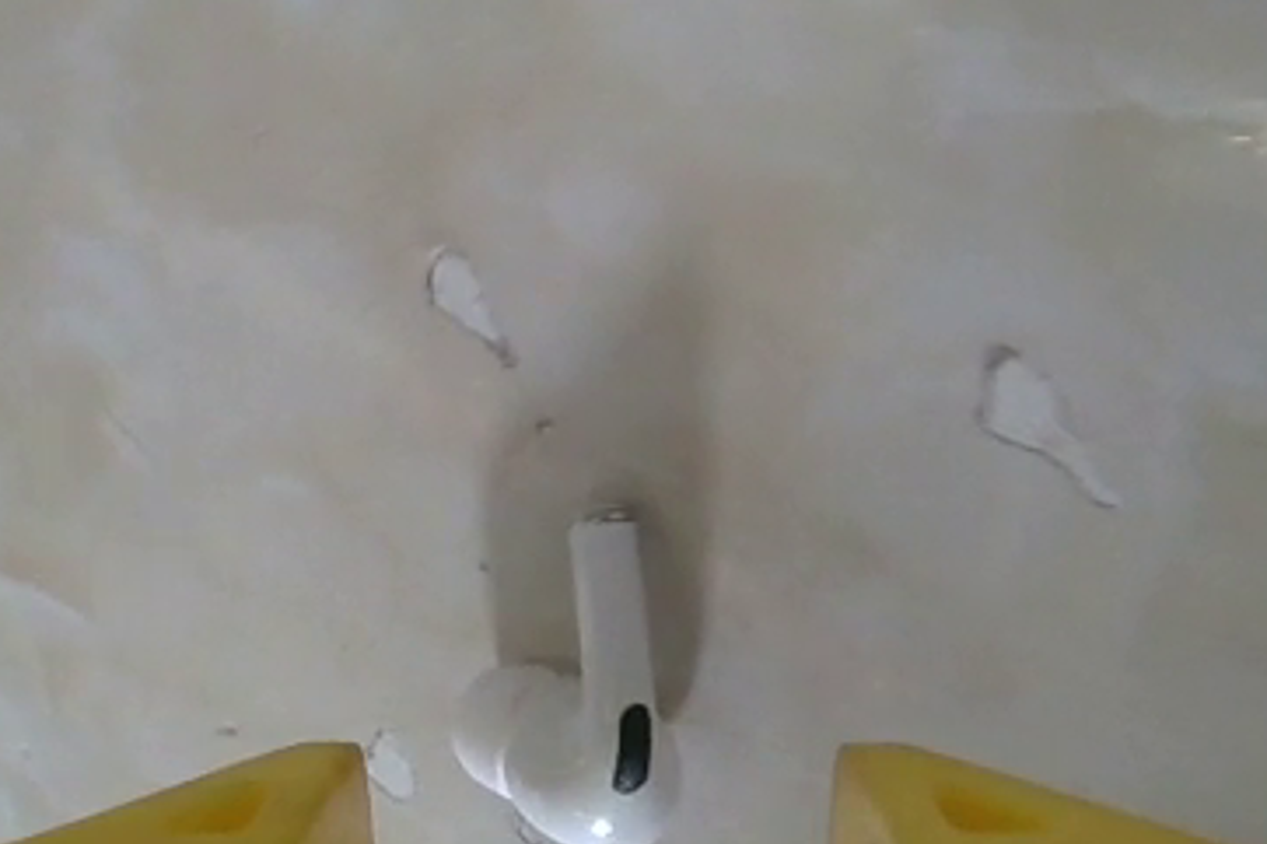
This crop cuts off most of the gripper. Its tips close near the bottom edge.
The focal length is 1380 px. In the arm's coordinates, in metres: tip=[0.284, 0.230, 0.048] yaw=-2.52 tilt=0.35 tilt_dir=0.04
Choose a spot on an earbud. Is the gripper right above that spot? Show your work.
Earbud: pixel (603, 705)
Where the gripper would land: (723, 560)
Error right in the picture ~ -0.007 m
Error up in the picture ~ -0.008 m
Picture right, in the arm's axes = (cos(yaw), sin(yaw)) = (cos(-2.52), sin(-2.52)) = (-0.813, -0.582)
Picture up, in the arm's axes = (-sin(yaw), cos(yaw)) = (0.582, -0.813)
Move = error right * picture right + error up * picture up = -0.007 * (-0.813, -0.582) + (-0.008) * (0.582, -0.813) = (0.001, 0.011) m
Target = tip + move = (0.284, 0.230) + (0.001, 0.011) = (0.285, 0.241) m
Length of the move = sqrt(0.001**2 + 0.011**2) = 0.011 m
Lined up (within 0.02 m)? 0.011 < 0.02, so yes
